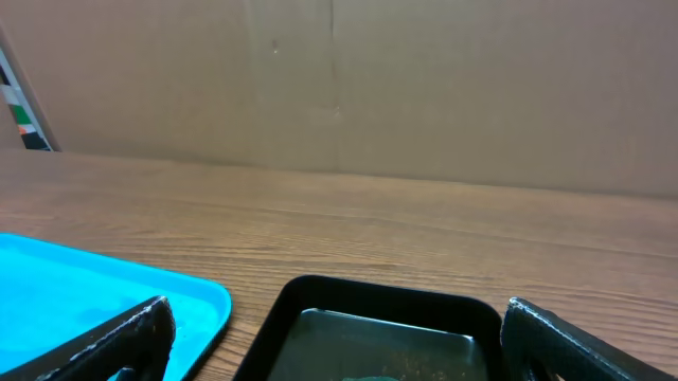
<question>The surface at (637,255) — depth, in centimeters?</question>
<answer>The surface at (637,255) sits about 40.9 cm away.</answer>
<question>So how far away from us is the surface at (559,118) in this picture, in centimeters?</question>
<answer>Estimated at 52.5 cm.</answer>
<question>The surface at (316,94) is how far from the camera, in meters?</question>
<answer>Somewhere near 0.601 m.</answer>
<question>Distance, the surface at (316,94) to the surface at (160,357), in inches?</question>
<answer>roughly 21.8 in</answer>
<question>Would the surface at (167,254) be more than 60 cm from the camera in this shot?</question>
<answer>No</answer>
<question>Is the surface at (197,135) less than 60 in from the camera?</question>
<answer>Yes</answer>
